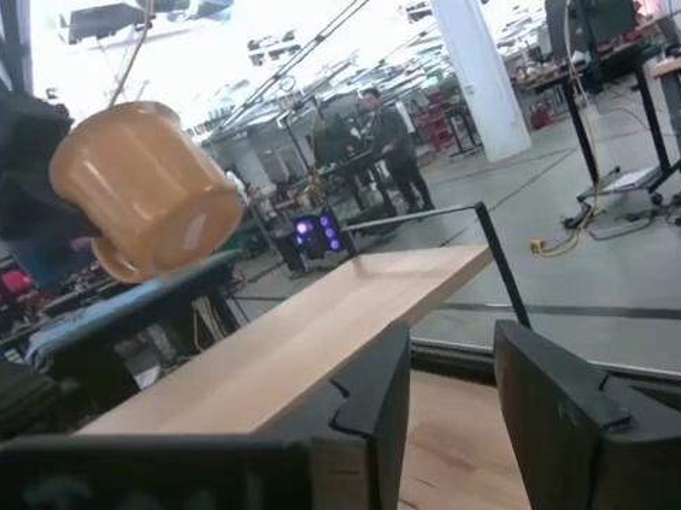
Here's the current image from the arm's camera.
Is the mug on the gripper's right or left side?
Left
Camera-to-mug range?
0.341 metres
